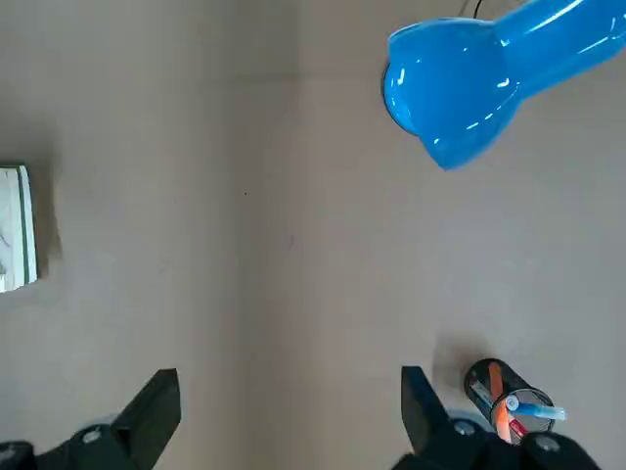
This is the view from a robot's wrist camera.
- How far in the gripper's pointing direction does the blue lamp lie beyond the fingertips? (in centimeters)
= 9.5
- From the jaws, how far left or right is the blue lamp? (in centimeters)
= right 9.8
